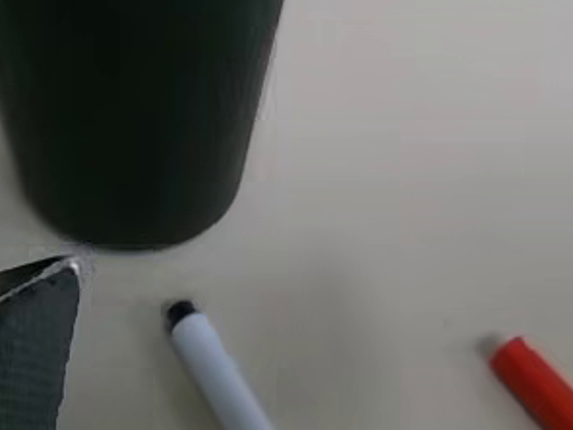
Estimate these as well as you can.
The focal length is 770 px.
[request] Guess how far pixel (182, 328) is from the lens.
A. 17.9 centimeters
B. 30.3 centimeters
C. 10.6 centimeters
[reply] A
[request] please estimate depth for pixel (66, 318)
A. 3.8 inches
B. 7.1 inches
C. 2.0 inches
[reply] A
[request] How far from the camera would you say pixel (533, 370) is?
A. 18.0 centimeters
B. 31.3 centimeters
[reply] A
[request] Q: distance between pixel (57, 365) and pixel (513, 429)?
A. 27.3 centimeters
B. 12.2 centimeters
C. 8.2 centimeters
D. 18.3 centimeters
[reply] B
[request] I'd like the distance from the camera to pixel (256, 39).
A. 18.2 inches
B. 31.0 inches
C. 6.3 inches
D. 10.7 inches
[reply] C
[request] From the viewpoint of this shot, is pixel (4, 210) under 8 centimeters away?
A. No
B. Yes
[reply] A
